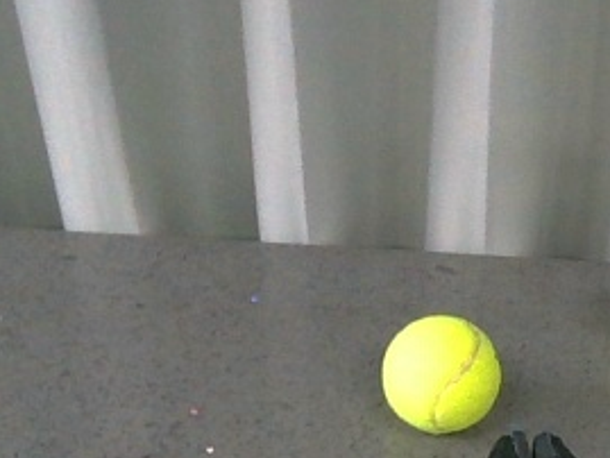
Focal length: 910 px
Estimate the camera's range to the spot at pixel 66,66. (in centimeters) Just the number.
66
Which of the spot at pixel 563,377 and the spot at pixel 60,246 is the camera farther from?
spot at pixel 60,246
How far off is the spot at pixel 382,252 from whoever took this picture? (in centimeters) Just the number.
70
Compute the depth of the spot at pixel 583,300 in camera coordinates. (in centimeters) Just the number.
64
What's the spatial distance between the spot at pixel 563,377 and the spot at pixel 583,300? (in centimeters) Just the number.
10
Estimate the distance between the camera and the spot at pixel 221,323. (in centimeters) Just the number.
62
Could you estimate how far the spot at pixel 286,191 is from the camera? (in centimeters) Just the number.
69
